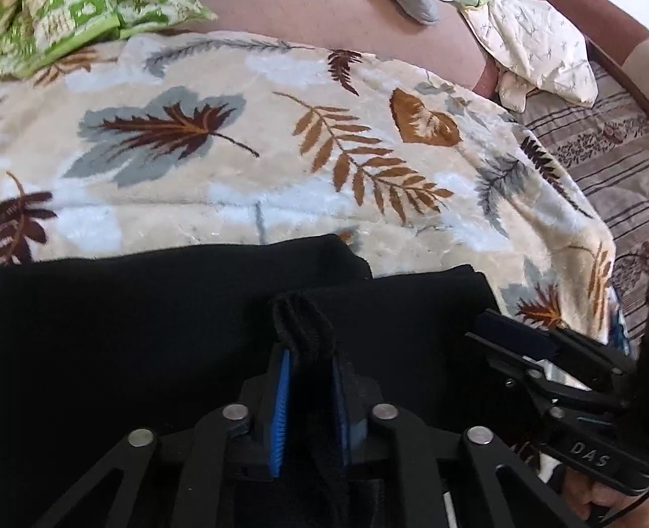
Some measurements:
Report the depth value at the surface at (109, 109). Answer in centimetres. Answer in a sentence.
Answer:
Along the camera's viewing axis, the surface at (109, 109) is 19.8 centimeters out.
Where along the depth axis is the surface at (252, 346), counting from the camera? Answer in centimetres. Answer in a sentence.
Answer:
The range from the camera to the surface at (252, 346) is 13.3 centimeters.
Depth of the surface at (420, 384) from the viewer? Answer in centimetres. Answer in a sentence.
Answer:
The surface at (420, 384) sits 15.2 centimeters from the camera.
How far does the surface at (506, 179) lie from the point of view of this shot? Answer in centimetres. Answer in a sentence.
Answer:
From the viewpoint of this photo, the surface at (506, 179) is 36.6 centimeters away.
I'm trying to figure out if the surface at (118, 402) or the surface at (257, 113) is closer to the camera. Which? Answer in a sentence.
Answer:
Of the surface at (257, 113) and the surface at (118, 402), the one nearer the lens is the surface at (118, 402).
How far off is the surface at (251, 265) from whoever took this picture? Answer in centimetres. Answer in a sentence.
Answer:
Along the camera's viewing axis, the surface at (251, 265) is 15.1 centimeters out.
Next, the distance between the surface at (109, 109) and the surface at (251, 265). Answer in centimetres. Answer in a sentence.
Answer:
The surface at (109, 109) and the surface at (251, 265) are 20.4 centimeters apart.
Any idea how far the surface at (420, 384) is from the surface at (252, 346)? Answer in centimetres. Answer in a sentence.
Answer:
As the crow flies, the surface at (420, 384) to the surface at (252, 346) is 8.9 centimeters.
